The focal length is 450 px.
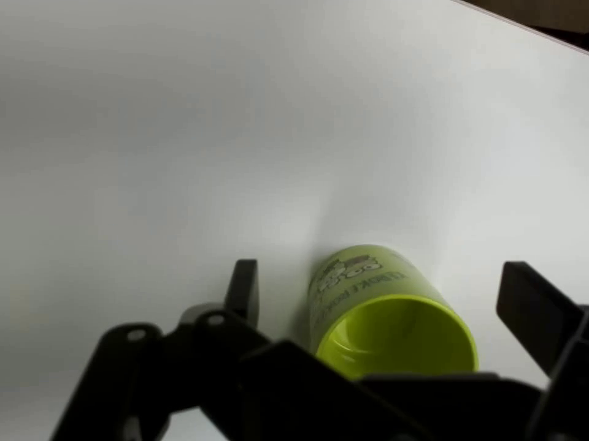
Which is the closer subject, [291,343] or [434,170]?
[291,343]

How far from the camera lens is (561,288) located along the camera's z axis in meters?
0.32

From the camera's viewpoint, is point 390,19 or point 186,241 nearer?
point 390,19

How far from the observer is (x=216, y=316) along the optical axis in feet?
0.38

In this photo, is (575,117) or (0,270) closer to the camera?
(575,117)

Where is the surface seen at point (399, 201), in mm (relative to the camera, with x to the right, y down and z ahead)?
(72, -13, 308)

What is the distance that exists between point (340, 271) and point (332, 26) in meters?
0.15

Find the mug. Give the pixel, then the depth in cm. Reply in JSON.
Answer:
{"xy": [364, 278], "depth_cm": 25.0}

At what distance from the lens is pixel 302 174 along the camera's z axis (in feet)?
0.99

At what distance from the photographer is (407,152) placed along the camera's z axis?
300mm

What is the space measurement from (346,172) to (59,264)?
0.21 m

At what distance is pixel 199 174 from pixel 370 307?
0.490 ft

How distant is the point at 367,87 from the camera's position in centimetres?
29.0

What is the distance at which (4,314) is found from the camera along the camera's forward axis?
0.33 m

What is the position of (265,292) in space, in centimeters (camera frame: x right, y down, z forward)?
(-2.1, 5.2, 32.4)

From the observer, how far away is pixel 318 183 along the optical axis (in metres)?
0.30

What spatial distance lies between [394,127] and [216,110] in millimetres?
117

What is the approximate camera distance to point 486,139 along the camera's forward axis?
0.978ft
